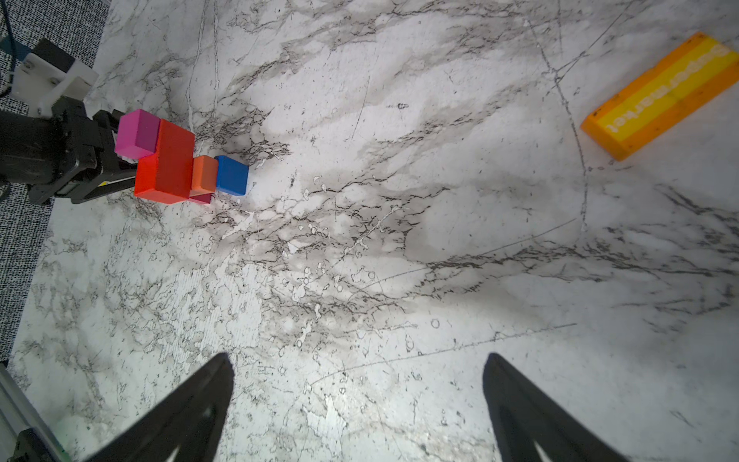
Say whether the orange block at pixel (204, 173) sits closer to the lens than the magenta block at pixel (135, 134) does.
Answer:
No
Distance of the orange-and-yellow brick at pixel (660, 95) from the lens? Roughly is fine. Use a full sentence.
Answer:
From where the picture was taken, the orange-and-yellow brick at pixel (660, 95) is about 13 cm away.
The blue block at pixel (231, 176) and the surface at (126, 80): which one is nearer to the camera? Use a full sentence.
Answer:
For the blue block at pixel (231, 176) versus the surface at (126, 80), closer to the camera is the blue block at pixel (231, 176).
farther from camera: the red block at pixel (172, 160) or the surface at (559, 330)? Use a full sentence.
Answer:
Of the red block at pixel (172, 160) and the surface at (559, 330), the more distant from the viewpoint is the red block at pixel (172, 160).
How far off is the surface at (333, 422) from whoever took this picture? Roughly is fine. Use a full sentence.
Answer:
The distance between the lens and the surface at (333, 422) is 19 cm.
